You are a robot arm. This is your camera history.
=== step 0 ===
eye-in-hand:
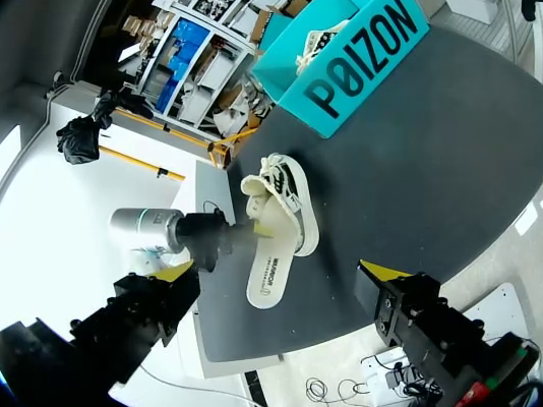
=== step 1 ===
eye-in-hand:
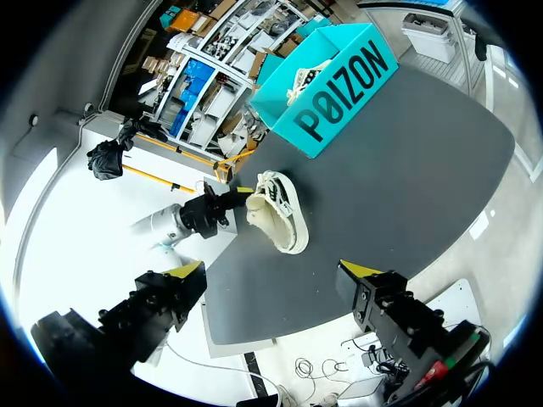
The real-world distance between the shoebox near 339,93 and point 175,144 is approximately 249.9 centimeters.
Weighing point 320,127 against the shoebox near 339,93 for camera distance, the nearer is the shoebox near 339,93.
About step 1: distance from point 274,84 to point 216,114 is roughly 188.0 centimeters
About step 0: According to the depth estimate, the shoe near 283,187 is 43.2 centimeters from the camera.
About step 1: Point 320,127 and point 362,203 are 21.0 centimeters apart.
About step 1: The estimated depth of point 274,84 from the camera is 53.3 centimeters.
